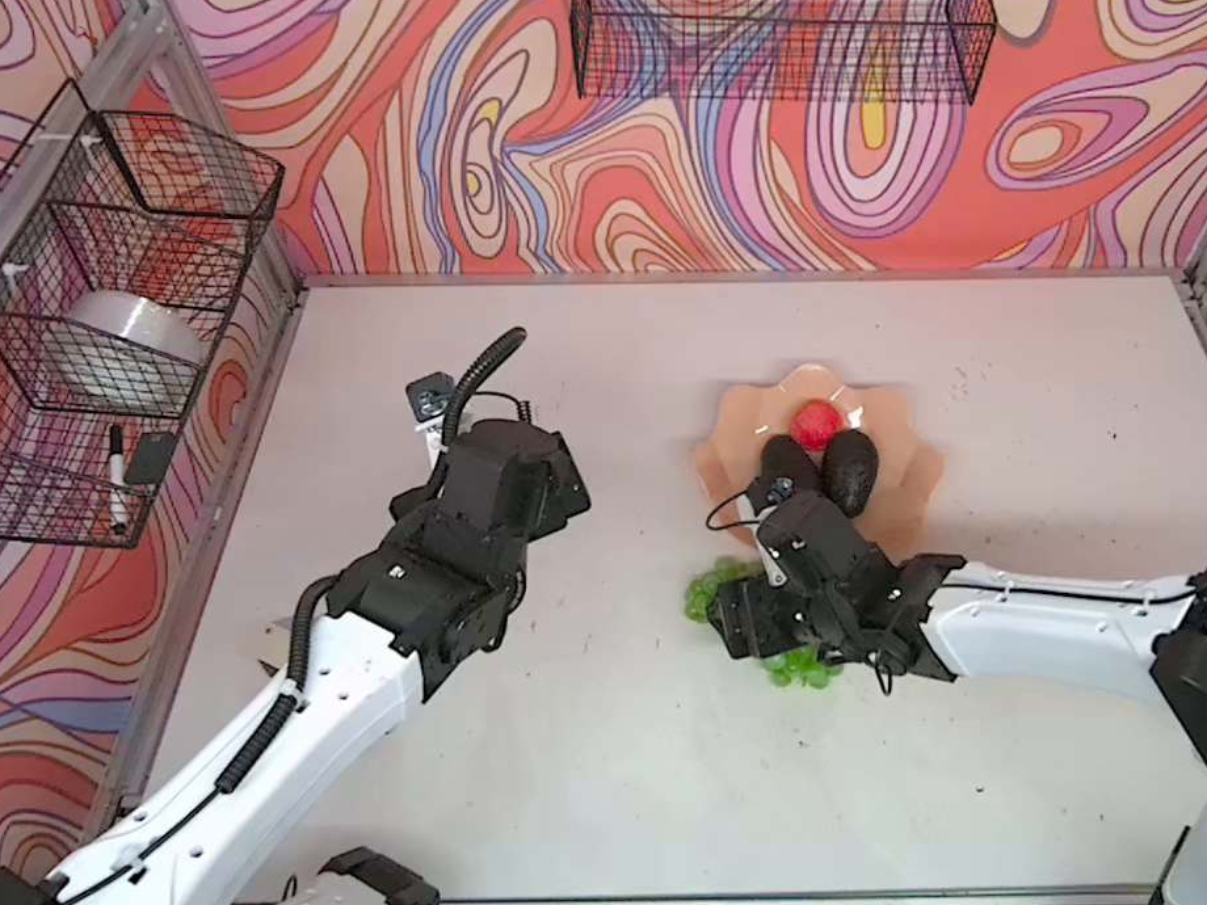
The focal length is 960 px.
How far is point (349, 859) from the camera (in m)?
0.673
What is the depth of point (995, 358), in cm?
115.9
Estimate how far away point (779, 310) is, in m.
1.261
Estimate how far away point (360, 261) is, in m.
1.252
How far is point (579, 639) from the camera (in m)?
0.926
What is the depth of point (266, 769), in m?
0.462
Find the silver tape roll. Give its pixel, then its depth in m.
(130, 345), 0.711 m
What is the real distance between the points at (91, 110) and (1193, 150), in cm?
116.0
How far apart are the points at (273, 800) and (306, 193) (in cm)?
87.3
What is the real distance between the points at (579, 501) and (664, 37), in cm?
54.7
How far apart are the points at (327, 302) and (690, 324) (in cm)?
47.2
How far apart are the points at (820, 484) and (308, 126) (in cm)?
70.4
